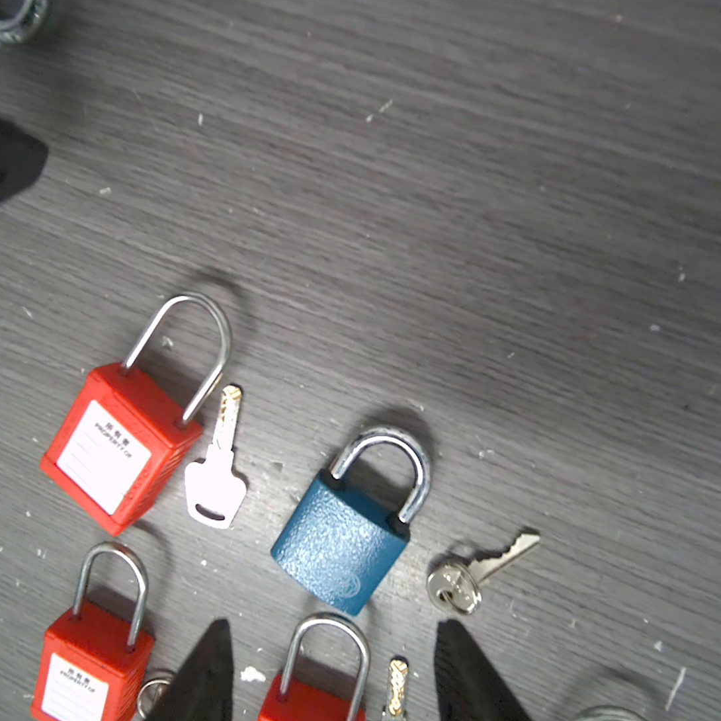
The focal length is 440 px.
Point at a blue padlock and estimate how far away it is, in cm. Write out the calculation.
Location: (342, 541)
Edge pixels: (309, 589), (411, 435)
Size in pixels = sqrt((411 - 309)^2 + (589 - 435)^2) = 185 px
Real size ≈ 6.2 cm
Depth = focal length * real size / size in pixels = 440 * 6.2 / 185 = 14.7 cm
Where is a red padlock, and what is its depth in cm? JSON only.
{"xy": [122, 444], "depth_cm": 15.3}
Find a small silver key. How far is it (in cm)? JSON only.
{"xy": [456, 579], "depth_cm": 15.3}
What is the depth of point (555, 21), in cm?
12.0
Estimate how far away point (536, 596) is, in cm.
15.2
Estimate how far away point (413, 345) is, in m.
0.145
